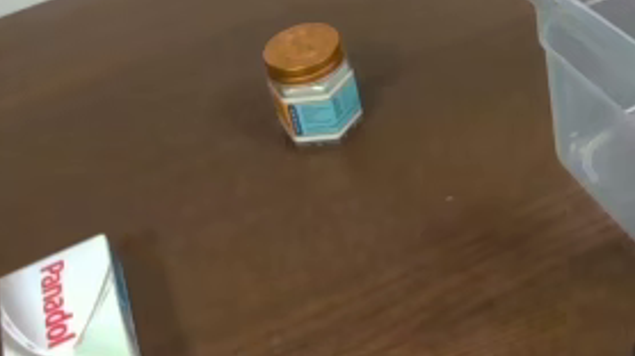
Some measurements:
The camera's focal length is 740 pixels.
The real-world length of the small gold-lidded jar comes to approximately six centimetres.
The small gold-lidded jar is roughly four centimetres across.
